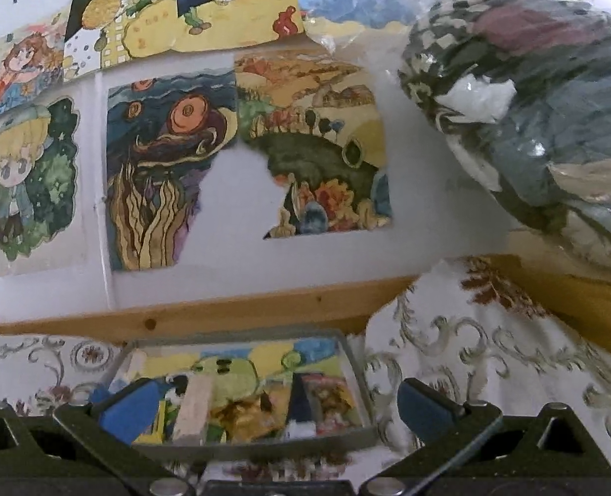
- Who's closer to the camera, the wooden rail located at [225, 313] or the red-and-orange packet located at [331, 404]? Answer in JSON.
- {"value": "red-and-orange packet"}
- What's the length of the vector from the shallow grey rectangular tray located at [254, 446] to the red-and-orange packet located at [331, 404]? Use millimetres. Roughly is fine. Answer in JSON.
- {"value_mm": 112}
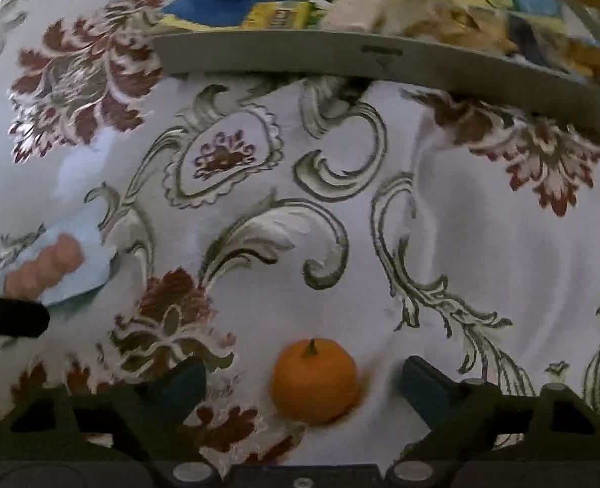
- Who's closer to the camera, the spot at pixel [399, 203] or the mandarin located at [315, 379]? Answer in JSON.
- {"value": "mandarin located at [315, 379]"}
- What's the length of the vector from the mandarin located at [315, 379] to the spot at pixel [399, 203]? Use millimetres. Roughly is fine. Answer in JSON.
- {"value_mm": 93}
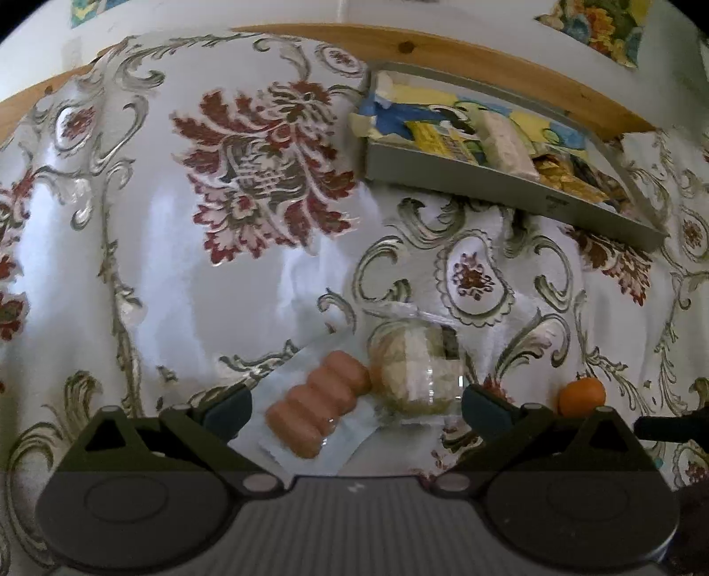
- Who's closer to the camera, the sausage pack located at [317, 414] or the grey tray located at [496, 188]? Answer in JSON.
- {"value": "sausage pack"}
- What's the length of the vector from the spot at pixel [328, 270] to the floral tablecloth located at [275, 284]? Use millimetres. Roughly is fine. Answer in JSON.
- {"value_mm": 46}
